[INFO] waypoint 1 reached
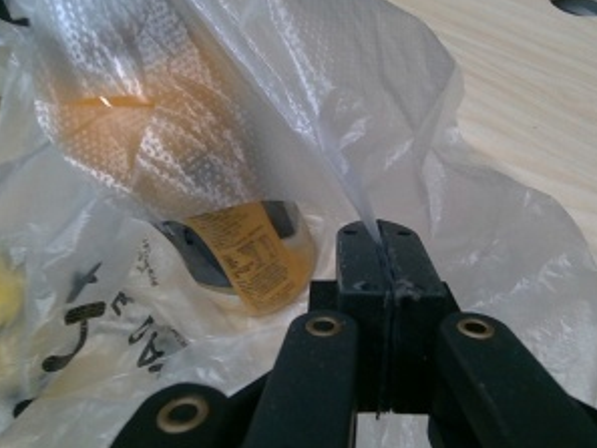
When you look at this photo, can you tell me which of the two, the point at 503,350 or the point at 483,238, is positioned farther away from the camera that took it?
The point at 483,238
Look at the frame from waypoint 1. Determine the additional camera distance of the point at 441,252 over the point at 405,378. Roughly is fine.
Approx. 14cm
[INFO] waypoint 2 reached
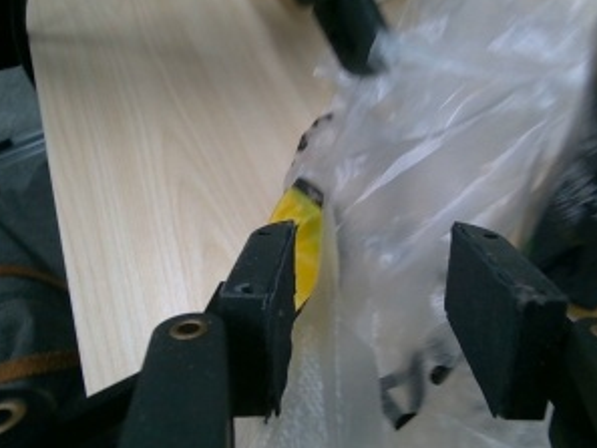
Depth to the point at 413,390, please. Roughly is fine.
Approx. 15cm
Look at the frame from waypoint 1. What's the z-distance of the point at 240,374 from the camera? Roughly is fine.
Approx. 20cm
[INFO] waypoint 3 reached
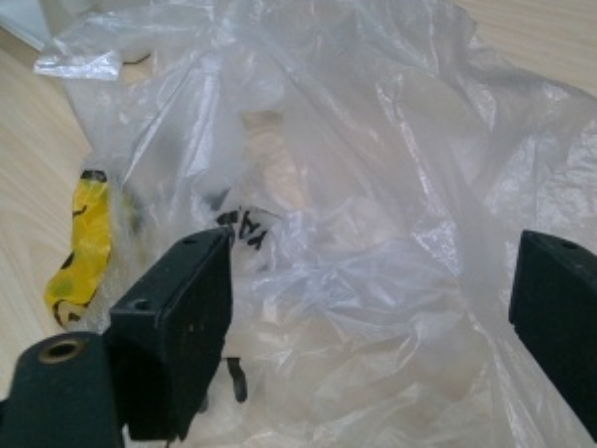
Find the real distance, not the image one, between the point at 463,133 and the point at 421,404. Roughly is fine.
Approx. 11cm
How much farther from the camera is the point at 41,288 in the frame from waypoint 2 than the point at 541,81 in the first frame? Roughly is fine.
5cm
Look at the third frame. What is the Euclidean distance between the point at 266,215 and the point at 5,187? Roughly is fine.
Approx. 19cm
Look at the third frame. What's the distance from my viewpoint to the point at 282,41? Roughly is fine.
Approx. 21cm
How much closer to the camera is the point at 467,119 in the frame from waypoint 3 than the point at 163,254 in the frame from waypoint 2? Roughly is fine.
4cm
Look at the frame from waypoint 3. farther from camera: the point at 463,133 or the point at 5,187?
The point at 5,187
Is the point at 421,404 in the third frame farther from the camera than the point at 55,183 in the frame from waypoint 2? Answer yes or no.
No
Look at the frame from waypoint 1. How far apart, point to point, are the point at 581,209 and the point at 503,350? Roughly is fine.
Approx. 19cm
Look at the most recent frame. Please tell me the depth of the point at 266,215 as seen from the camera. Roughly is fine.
Approx. 22cm
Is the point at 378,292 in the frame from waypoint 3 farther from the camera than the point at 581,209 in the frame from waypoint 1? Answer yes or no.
No
